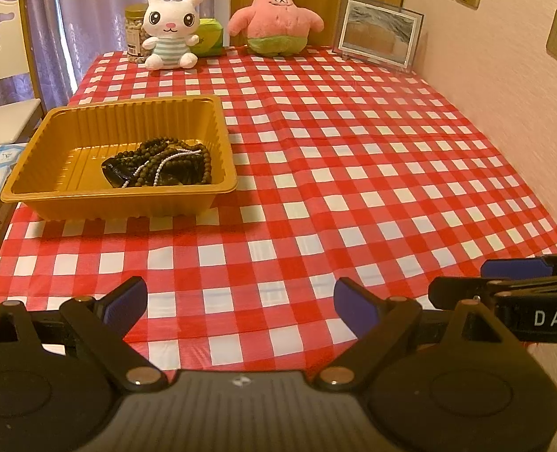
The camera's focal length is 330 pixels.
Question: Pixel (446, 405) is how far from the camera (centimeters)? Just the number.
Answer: 5.0

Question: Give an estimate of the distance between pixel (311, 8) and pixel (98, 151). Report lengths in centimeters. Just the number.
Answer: 68.8

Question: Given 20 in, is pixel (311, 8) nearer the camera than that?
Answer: No

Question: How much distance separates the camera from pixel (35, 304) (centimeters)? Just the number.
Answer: 26.9

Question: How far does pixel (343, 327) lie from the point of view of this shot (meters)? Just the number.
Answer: 0.310

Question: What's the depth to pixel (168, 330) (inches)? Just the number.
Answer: 11.2

